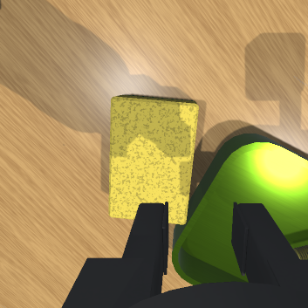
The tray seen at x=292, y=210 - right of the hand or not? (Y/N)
Y.
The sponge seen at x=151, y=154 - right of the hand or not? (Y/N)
N.
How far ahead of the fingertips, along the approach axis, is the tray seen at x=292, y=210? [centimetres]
About 9.4 centimetres.
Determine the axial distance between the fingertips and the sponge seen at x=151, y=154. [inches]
About 2.7 inches.
